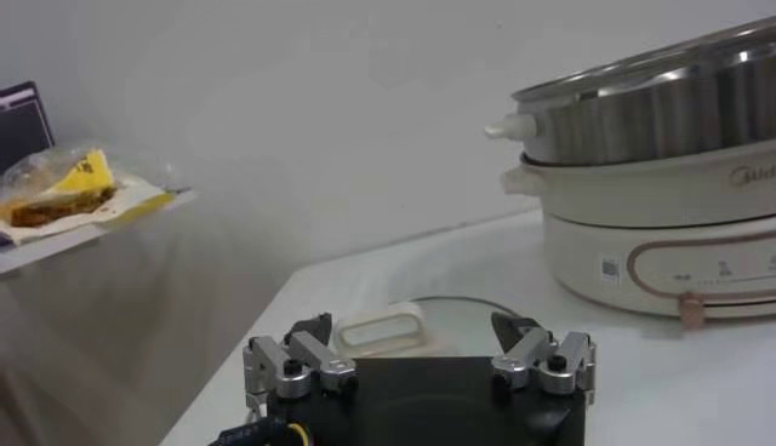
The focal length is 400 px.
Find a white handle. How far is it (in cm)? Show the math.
Pixel: (518, 127)
Edges: (486, 127), (537, 127)
Span in pixels = 537 - 486 = 51 px
Actual span ≈ 5.1 cm
Distance = focal length × actual span / span in pixels = 400 × 5.1 / 51 = 40.0 cm
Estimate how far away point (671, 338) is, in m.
0.327
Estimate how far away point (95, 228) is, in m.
0.478
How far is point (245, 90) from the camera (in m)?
0.726
